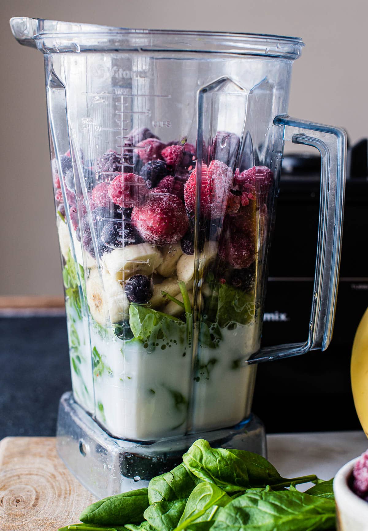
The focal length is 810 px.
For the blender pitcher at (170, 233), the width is 174 millimeters.
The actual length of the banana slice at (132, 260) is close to 34 millimeters.
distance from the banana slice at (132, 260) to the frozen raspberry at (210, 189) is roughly 64 millimeters
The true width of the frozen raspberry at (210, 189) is 26 millimeters.
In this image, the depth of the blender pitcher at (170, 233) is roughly 486 millimeters.
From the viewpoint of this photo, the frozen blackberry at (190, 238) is 497 millimeters away.
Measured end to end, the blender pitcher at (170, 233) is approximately 274 millimeters.
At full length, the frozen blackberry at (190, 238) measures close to 22 millimeters.
